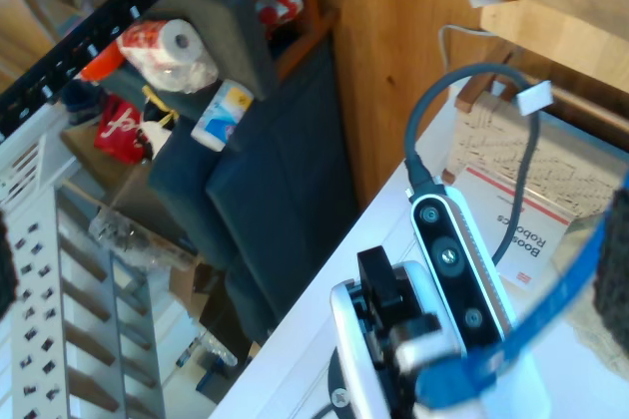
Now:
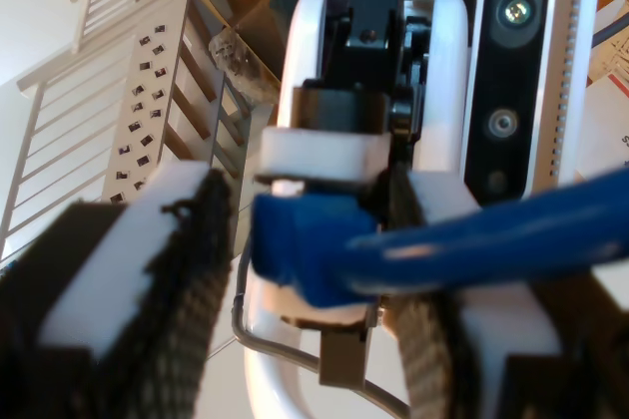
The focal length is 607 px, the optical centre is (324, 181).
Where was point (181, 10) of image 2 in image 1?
[50, 204]
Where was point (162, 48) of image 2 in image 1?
[40, 246]
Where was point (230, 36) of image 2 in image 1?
[108, 215]
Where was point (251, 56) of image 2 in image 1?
[135, 227]
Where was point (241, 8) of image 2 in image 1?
[111, 184]
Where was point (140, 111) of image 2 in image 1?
[32, 316]
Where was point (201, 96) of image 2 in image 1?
[91, 279]
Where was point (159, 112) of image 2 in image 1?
[53, 311]
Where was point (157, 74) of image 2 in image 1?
[41, 273]
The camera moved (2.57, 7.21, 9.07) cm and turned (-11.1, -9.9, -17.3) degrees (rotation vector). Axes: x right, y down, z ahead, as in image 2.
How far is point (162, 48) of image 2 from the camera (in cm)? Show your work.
Match in image 1: (40, 246)
Lens distortion: small
Corrected for the turn = (40, 246) rotated by (11.1, 9.9, 17.3) degrees = (167, 61)
Disparity in y = 61 − 48 = 13 px
Pixels from centre = 61 − 181 = -120 px
Depth = (focal length × move down − pixels from centre × move ahead) ÷ disparity = (607 × 7.21 − (-120) × 9.07) ÷ 13 = (4376.47 − (-1088.4)) ÷ 13 = 5464.87 ÷ 13 = 420.4 cm
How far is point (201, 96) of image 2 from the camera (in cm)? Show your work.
Match in image 1: (91, 279)
Lens distortion: small
Corrected for the turn = (91, 279) rotated by (11.1, 9.9, 17.3) degrees = (204, 106)
Disparity in y = 106 − 96 = 10 px
Pixels from centre = 106 − 181 = -75 px
Depth = (focal length × move down − pixels from centre × move ahead) ÷ disparity = (607 × 7.21 − (-75) × 9.07) ÷ 10 = (4376.47 − (-680.25)) ÷ 10 = 5056.72 ÷ 10 = 505.7 cm
